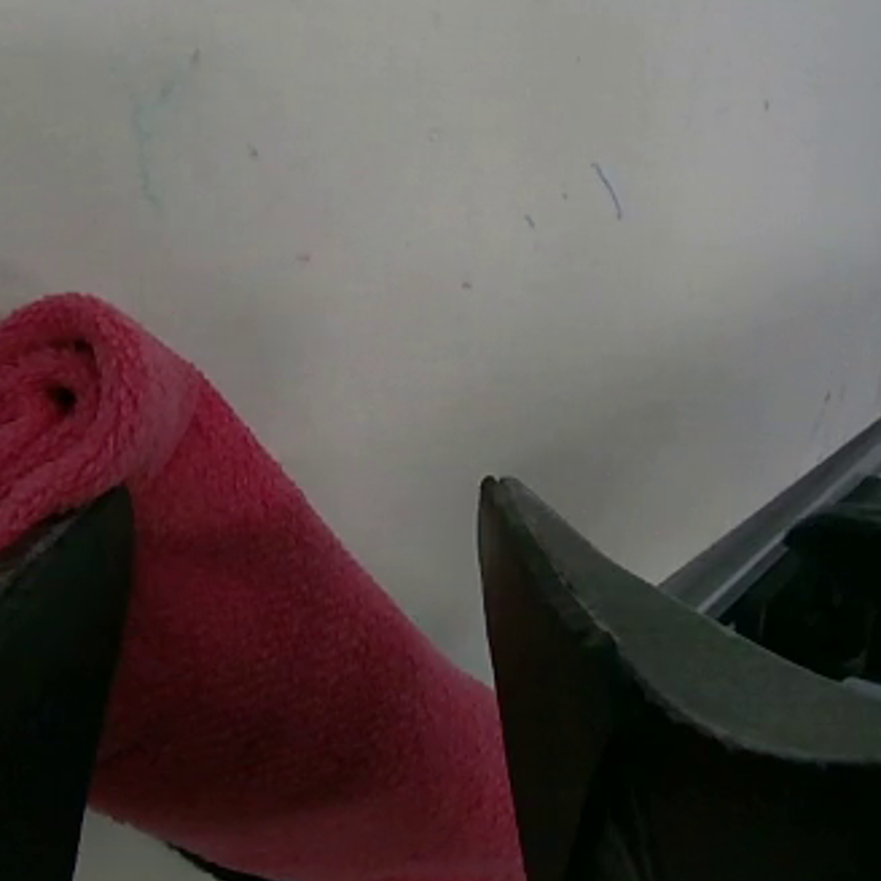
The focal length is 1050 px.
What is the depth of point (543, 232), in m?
0.273
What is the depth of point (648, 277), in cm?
32.6
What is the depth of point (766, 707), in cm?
7.3
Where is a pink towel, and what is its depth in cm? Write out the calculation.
Position in the image: (299, 742)
Opposite edges: (135, 827), (319, 518)
Size in pixels = sqrt((319 - 135)^2 + (827 - 518)^2) = 360 px
Real size: about 5.3 cm
Depth = focal length * real size / size in pixels = 1050 * 5.3 / 360 = 15.5 cm
